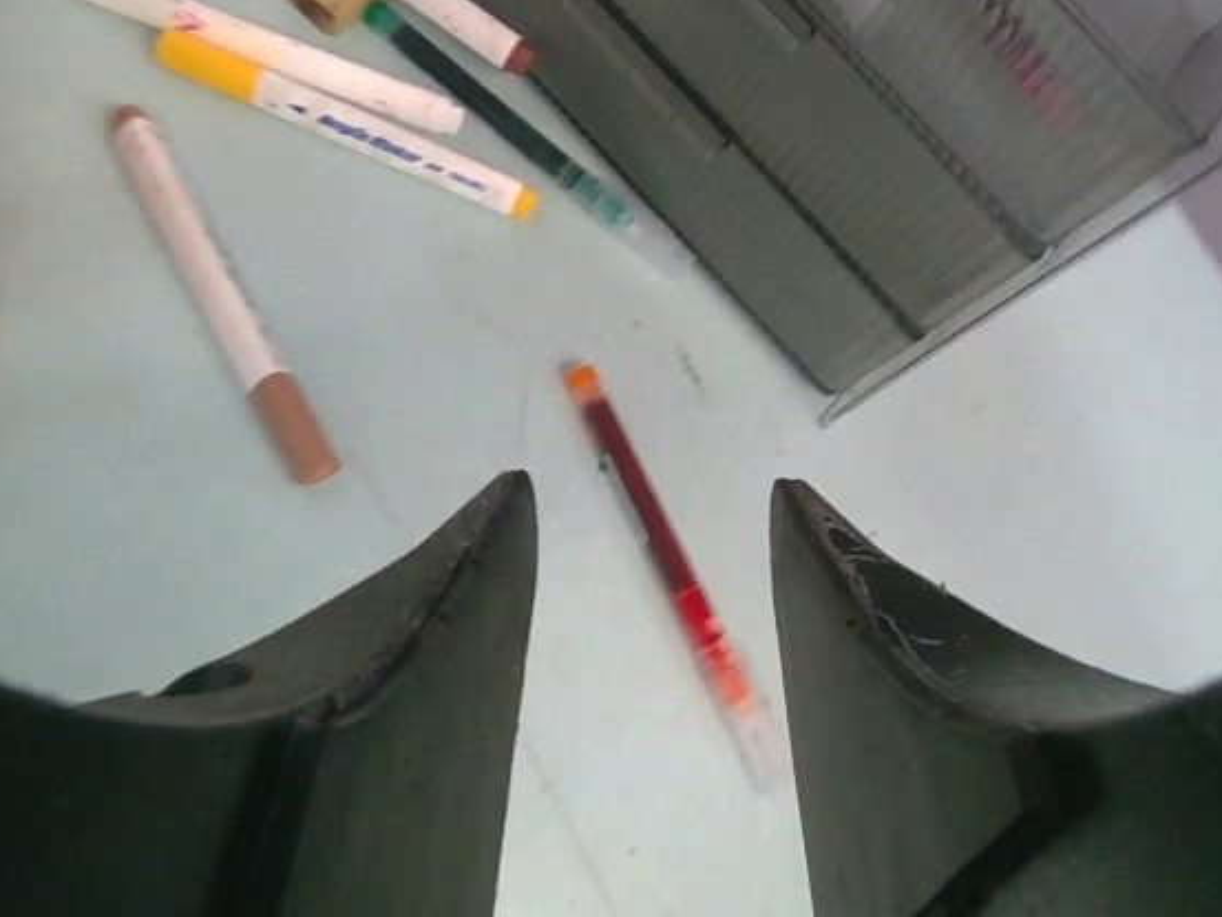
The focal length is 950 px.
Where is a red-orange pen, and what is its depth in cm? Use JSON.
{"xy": [745, 712], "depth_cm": 28.2}
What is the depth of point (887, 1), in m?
0.25
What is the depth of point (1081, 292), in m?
0.43
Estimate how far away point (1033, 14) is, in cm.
22.7
